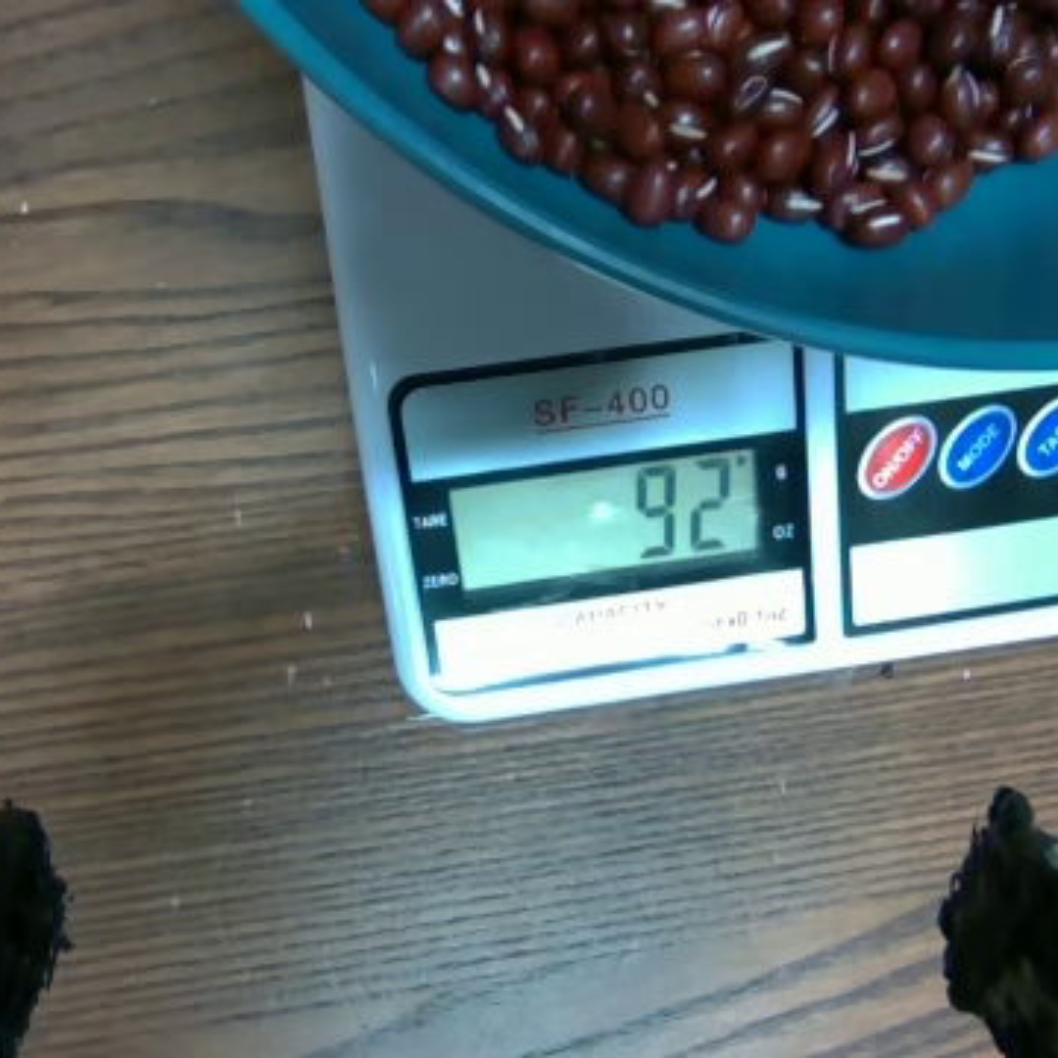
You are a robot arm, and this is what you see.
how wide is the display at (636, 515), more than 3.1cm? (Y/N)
N

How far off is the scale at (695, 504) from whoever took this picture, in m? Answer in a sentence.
The scale at (695, 504) has a depth from the camera of 0.163m.

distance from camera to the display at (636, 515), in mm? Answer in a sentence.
The z-distance from the camera to the display at (636, 515) is 162mm.

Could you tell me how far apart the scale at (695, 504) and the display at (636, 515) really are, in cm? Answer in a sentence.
The 3D distance between the scale at (695, 504) and the display at (636, 515) comes to 1.0cm.

